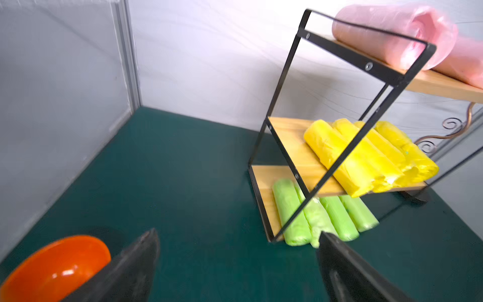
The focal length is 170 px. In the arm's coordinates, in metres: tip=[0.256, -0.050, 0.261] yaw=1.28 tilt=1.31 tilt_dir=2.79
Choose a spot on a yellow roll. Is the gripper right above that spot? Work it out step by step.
Yellow roll: at (390, 172)
Spot straight below the gripper: below the image
Error right in the image ≈ 0.250 m
Error up in the image ≈ 0.131 m
Image right, in the arm's axes = (cos(yaw), sin(yaw)) = (cos(1.28), sin(1.28)) = (0.287, 0.958)
Image up, in the arm's axes = (-sin(yaw), cos(yaw)) = (-0.958, 0.287)
Move = error right * image right + error up * image up = 0.250 * (0.287, 0.958) + 0.131 * (-0.958, 0.287) = (-0.054, 0.277) m
Goal = tip + move = (0.256, -0.050) + (-0.054, 0.277) = (0.202, 0.227) m
Distance to move = sqrt((-0.054)^2 + 0.277^2) = 0.282 m
Lined up (within 0.02 m)? 0.282 >= 0.02, so no
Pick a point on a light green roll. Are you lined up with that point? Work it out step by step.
Light green roll: at (348, 233)
Spot straight below the gripper: below the image
Error right in the image ≈ 0.291 m
Error up in the image ≈ 0.114 m
Image right, in the arm's axes = (cos(yaw), sin(yaw)) = (cos(1.28), sin(1.28)) = (0.287, 0.958)
Image up, in the arm's axes = (-sin(yaw), cos(yaw)) = (-0.958, 0.287)
Move = error right * image right + error up * image up = 0.291 * (0.287, 0.958) + 0.114 * (-0.958, 0.287) = (-0.026, 0.311) m
Goal = tip + move = (0.256, -0.050) + (-0.026, 0.311) = (0.230, 0.261) m
Distance to move = sqrt((-0.026)^2 + 0.311^2) = 0.312 m
Lined up (within 0.02 m)? 0.312 >= 0.02, so no
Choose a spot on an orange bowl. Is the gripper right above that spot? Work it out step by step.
Orange bowl: at (59, 267)
Spot straight below the gripper: below the image
Error right in the image ≈ -0.209 m
Error up in the image ≈ 0.035 m
Image right, in the arm's axes = (cos(yaw), sin(yaw)) = (cos(1.28), sin(1.28)) = (0.287, 0.958)
Image up, in the arm's axes = (-sin(yaw), cos(yaw)) = (-0.958, 0.287)
Move = error right * image right + error up * image up = -0.209 * (0.287, 0.958) + 0.035 * (-0.958, 0.287) = (-0.094, -0.190) m
Goal = tip + move = (0.256, -0.050) + (-0.094, -0.190) = (0.162, -0.240) m
Distance to move = sqrt((-0.094)^2 + (-0.190)^2) = 0.212 m
Lined up (within 0.02 m)? 0.212 >= 0.02, so no
